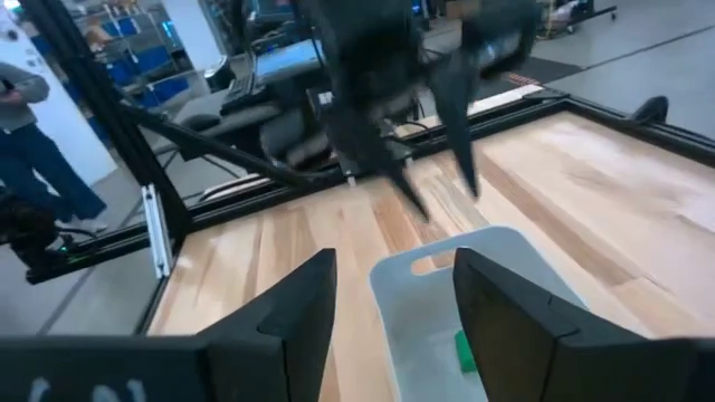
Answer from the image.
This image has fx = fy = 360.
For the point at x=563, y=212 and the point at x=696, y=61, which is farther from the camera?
The point at x=696, y=61
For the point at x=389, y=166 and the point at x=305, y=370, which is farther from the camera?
The point at x=389, y=166
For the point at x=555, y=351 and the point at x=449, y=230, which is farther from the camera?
The point at x=449, y=230
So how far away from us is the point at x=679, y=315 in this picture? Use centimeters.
29.3 centimetres
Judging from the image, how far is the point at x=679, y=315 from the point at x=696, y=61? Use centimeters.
339.7 centimetres
